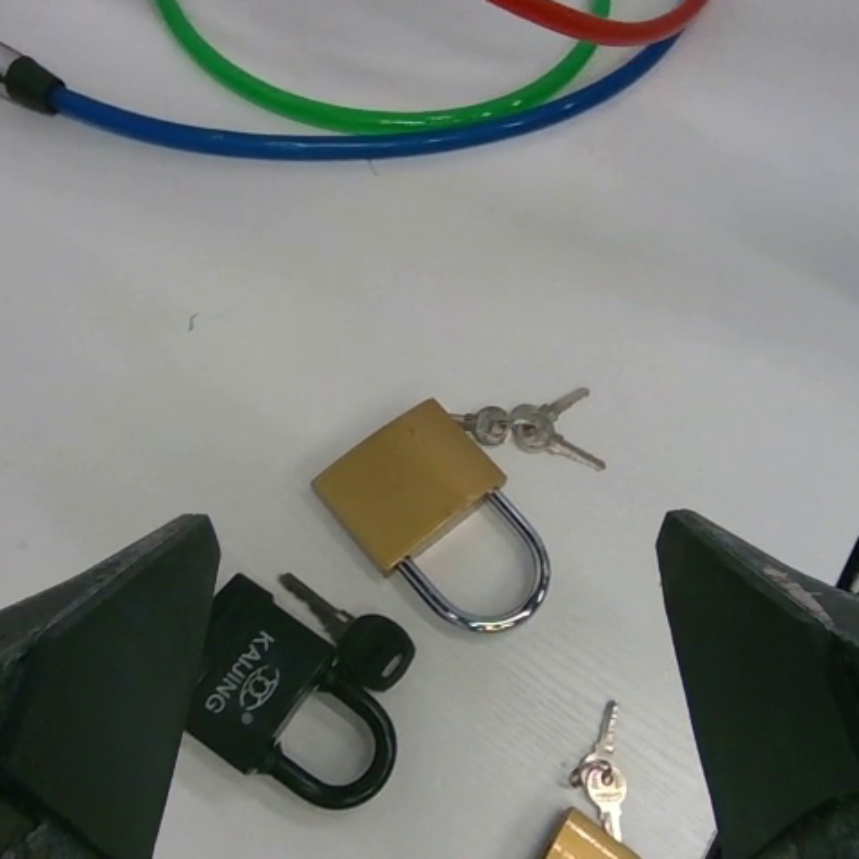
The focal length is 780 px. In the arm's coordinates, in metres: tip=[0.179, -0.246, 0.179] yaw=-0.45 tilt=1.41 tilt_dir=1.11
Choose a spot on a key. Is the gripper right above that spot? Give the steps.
Key: at (376, 648)
Going straight down, the gripper lands at: (412, 701)
Offset right in the picture ≈ -0.014 m
Offset up in the picture ≈ 0.019 m
Picture right, in the arm's axes = (cos(yaw), sin(yaw)) = (cos(-0.45), sin(-0.45)) = (0.900, -0.435)
Picture up, in the arm's axes = (-sin(yaw), cos(yaw)) = (0.435, 0.900)
Move = offset right × picture right + offset up × picture up = -0.014 × (0.900, -0.435) + 0.019 × (0.435, 0.900) = (-0.004, 0.023) m
New position = tip + move = (0.179, -0.246) + (-0.004, 0.023) = (0.175, -0.223) m
Length of the move = √((-0.004)² + 0.023²) = 0.023 m
Lined up (within 0.02 m)? 0.023 ≥ 0.02, so no
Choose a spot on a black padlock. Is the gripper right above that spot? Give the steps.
Black padlock: at (271, 657)
Going straight down, the gripper lands at: (412, 701)
Offset right in the picture ≈ -0.050 m
Offset up in the picture ≈ 0.010 m
Picture right, in the arm's axes = (cos(yaw), sin(yaw)) = (cos(-0.45), sin(-0.45)) = (0.900, -0.435)
Picture up, in the arm's axes = (-sin(yaw), cos(yaw)) = (0.435, 0.900)
Move = offset right × picture right + offset up × picture up = -0.050 × (0.900, -0.435) + 0.010 × (0.435, 0.900) = (-0.041, 0.031) m
New position = tip + move = (0.179, -0.246) + (-0.041, 0.031) = (0.138, -0.215) m
Length of the move = √((-0.041)² + 0.031²) = 0.051 m
Lined up (within 0.02 m)? 0.051 ≥ 0.02, so no
